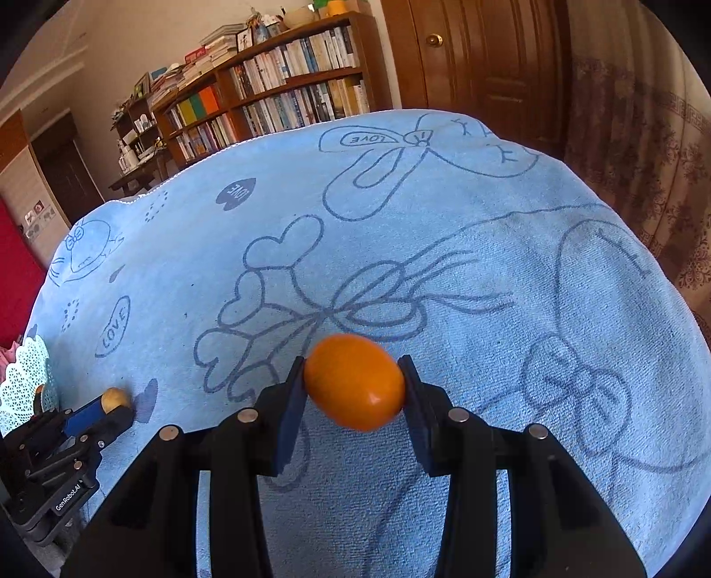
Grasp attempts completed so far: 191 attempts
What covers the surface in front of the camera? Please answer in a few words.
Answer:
A blue patterned cloth.
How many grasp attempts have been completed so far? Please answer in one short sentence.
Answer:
So far, 191 grasp attempts have been completed.
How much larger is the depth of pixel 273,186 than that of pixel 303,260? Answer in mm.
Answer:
100 millimeters
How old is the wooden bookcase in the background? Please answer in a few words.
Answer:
Cannot tell from the photo.
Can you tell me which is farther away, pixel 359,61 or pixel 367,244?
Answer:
pixel 359,61
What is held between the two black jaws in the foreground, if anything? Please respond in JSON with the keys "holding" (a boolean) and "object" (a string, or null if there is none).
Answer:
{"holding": true, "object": "round orange fruit"}
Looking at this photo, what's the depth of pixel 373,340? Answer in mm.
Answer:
154 millimeters
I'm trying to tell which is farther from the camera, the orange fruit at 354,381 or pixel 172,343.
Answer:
pixel 172,343
